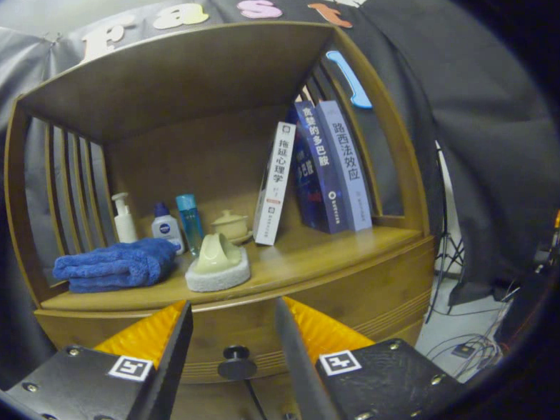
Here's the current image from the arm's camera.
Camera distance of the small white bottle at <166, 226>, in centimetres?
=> The small white bottle at <166, 226> sits about 46.2 centimetres away.
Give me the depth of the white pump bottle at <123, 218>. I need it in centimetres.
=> Estimated at 43.1 centimetres.
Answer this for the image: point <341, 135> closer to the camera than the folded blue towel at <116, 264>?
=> no
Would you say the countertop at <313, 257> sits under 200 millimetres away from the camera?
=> no
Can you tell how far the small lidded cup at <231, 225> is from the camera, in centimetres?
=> It's about 44.9 centimetres away.
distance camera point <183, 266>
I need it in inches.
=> The camera is 13.8 inches from point <183, 266>.
